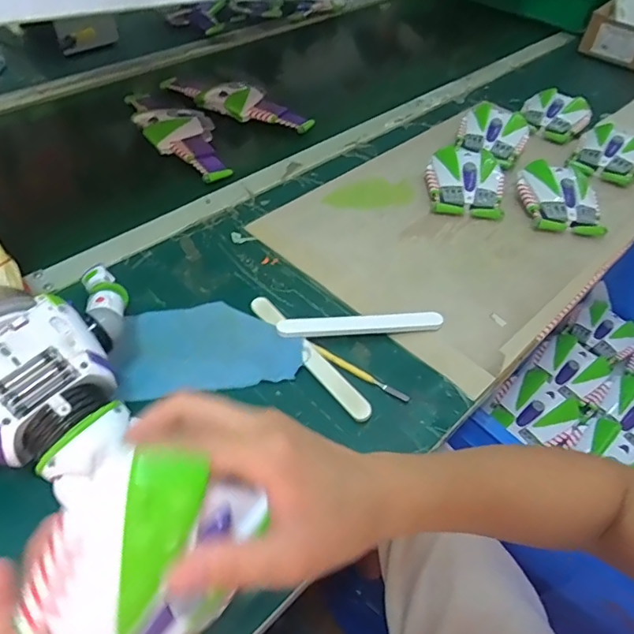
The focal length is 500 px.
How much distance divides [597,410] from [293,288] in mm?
476

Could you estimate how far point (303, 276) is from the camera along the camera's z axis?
57.9 cm

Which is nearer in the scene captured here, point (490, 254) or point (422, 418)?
point (422, 418)

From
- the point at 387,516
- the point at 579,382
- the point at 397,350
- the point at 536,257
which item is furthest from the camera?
the point at 579,382

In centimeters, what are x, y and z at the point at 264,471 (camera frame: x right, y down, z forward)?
(-2.2, 6.6, 21.2)

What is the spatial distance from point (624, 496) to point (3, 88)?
1.022 m

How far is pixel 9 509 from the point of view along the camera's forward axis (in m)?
0.399

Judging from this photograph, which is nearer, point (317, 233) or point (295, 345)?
point (295, 345)

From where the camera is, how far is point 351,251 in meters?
0.617

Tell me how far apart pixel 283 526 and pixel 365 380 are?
0.927ft

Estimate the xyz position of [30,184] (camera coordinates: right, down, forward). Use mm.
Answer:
(-691, -319, 1203)

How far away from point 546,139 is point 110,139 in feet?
3.071

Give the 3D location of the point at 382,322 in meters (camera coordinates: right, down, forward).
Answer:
(0.069, 0.005, 0.520)

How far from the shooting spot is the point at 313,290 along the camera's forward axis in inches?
22.20

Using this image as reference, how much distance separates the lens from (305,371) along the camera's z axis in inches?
19.09

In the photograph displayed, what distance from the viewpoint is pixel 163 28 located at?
3.469 ft

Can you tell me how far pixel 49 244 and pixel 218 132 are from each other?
2.313 feet

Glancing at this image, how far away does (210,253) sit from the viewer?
598 mm

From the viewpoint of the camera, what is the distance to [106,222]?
1.306m

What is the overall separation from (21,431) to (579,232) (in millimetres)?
642

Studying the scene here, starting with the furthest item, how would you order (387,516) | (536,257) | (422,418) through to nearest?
(536,257) > (422,418) > (387,516)

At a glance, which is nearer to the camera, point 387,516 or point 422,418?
point 387,516

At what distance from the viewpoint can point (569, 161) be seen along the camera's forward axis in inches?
29.12
